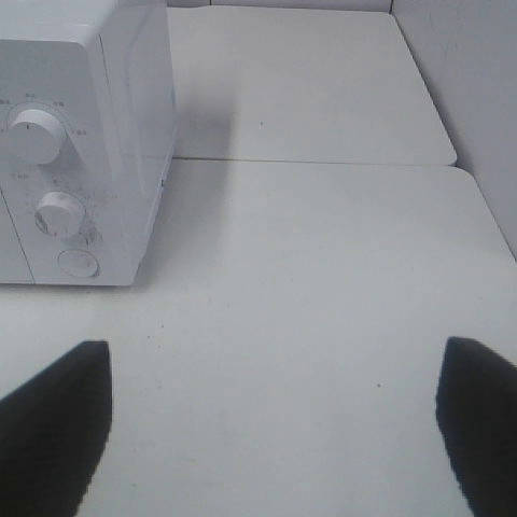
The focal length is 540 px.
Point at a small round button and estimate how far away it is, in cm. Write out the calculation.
Location: (61, 212)
Endpoints: (51, 235), (68, 194)
Apparent size = sqrt((68 - 51)**2 + (235 - 194)**2) = 44 px
True size ~ 3.8 cm
Distance = focal length * true size / apparent size = 540 * 3.8 / 44 = 46.6 cm
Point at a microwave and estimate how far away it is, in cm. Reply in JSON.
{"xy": [54, 123], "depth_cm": 39.5}
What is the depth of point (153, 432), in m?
0.42
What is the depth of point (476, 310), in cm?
53.0
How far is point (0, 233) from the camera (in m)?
0.47
